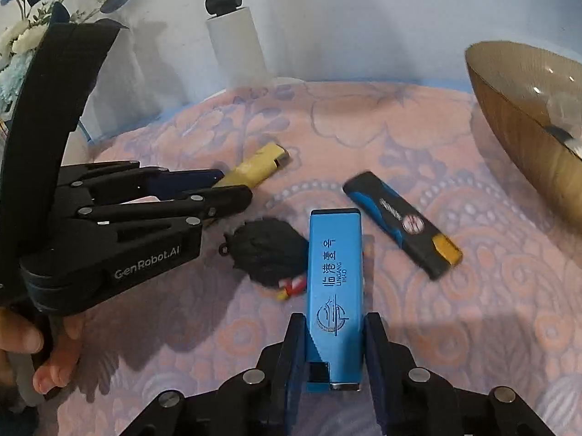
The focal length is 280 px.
If a pointer moved straight across the picture from left to right, would it pass the black figurine before the black-and-blue lighter at [401, 231]?
=> yes
To push the black figurine away from the black-and-blue lighter at [401, 231], should I put my hand on the right or left side of the black figurine, as seen from the camera?
=> right
